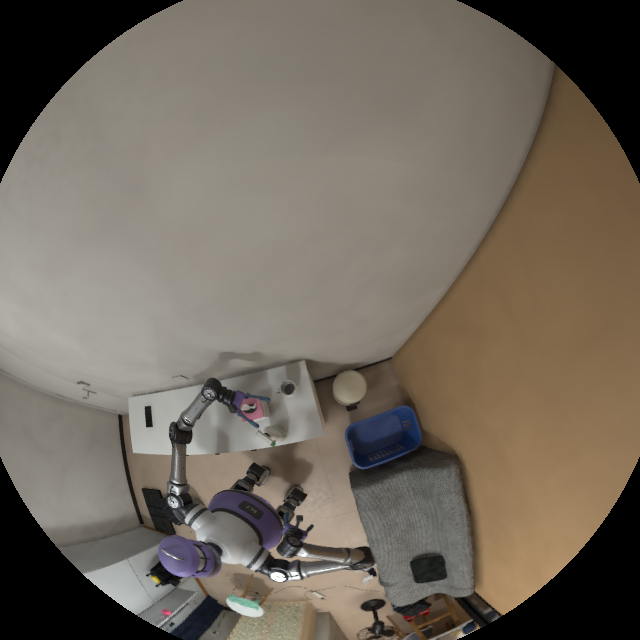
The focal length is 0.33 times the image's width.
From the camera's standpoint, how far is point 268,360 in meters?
1.036

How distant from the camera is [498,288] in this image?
56.4cm

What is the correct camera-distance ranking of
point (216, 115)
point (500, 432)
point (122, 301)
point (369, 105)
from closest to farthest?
point (216, 115)
point (369, 105)
point (122, 301)
point (500, 432)

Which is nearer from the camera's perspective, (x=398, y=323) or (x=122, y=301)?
(x=122, y=301)

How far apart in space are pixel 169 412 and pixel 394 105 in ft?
5.334

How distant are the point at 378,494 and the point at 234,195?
1.669 m

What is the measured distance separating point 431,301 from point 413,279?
0.325 meters

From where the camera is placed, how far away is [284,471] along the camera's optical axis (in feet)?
4.872

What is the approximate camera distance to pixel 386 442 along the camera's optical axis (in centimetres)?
155.8

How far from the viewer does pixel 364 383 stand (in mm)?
1464

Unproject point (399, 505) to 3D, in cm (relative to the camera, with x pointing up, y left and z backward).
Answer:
(-129.3, -55.4, -97.9)

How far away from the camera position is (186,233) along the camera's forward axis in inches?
12.57

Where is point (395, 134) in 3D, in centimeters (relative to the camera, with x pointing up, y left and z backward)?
(32.1, -13.1, -24.5)

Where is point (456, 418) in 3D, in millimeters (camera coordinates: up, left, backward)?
(-581, -805, -958)

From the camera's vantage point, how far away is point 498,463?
0.576 m

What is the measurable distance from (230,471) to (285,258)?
1996 mm

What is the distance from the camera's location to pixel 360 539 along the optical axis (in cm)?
112.0

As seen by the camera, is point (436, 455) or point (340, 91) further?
point (436, 455)

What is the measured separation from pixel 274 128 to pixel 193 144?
0.122m

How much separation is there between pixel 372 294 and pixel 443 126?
57.5 cm

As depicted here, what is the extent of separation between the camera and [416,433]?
4.531 feet

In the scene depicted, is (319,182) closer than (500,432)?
Yes

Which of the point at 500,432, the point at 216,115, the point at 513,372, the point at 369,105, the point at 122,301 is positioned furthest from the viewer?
the point at 500,432
